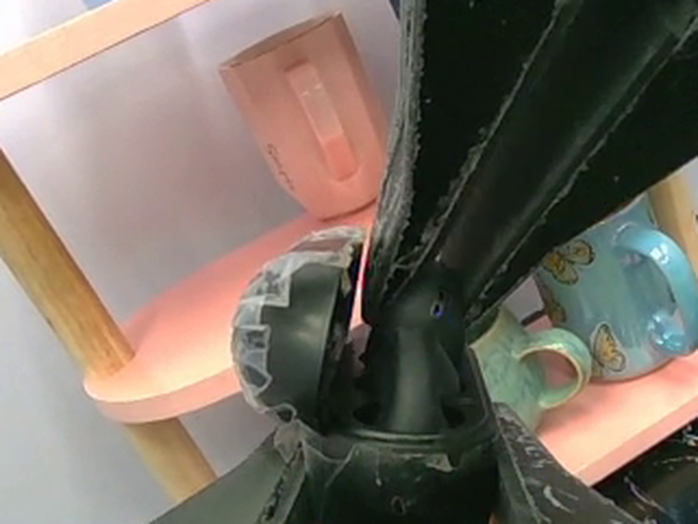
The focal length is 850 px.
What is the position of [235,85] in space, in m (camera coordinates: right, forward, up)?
(-0.065, 0.506, 0.102)

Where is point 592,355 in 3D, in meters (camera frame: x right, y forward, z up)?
(0.158, 0.537, -0.061)

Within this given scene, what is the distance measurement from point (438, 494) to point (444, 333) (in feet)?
0.103

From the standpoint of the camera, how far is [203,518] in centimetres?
9.1

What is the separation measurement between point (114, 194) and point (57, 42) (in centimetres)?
25.7

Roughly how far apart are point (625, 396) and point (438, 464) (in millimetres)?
458

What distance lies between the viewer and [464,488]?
0.344ft

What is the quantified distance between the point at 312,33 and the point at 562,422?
28.2cm

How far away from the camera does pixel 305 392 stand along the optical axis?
0.353 feet

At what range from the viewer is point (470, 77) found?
4.41 inches

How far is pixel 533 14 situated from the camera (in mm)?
106

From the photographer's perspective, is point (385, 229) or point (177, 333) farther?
point (177, 333)

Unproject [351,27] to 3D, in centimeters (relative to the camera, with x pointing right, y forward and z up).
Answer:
(0.3, 63.0, 17.0)

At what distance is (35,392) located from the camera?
63.1 centimetres

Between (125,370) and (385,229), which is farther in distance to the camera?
(125,370)

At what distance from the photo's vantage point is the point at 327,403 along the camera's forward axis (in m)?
0.112

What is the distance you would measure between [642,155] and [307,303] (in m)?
0.054

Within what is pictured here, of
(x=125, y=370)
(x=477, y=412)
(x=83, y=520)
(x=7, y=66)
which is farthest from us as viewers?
(x=83, y=520)

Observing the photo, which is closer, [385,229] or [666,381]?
[385,229]

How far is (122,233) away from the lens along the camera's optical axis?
2.034ft

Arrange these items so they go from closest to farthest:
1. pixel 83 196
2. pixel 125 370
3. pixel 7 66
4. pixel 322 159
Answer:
pixel 7 66 → pixel 125 370 → pixel 322 159 → pixel 83 196

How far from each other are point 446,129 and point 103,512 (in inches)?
24.66

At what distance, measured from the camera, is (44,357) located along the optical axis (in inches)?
24.71
